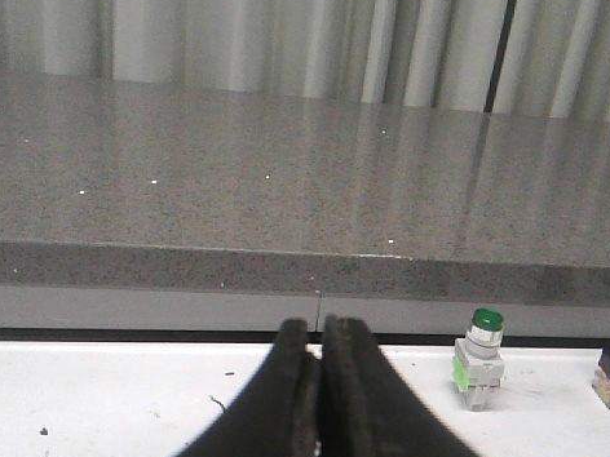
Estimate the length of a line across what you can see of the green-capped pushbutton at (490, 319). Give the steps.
Real size: about 2.4 cm
Edges: (473, 316), (503, 323)
Apparent size = sqrt((503 - 473)^2 + (323 - 316)^2) = 31 px
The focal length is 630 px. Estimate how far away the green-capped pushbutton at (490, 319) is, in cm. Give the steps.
Distance from the camera = focal length * real size / apparent size = 630 * 2.4 / 31 = 48.8 cm
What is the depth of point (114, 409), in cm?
48.4
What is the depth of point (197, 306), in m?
0.566
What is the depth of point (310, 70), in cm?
113.0
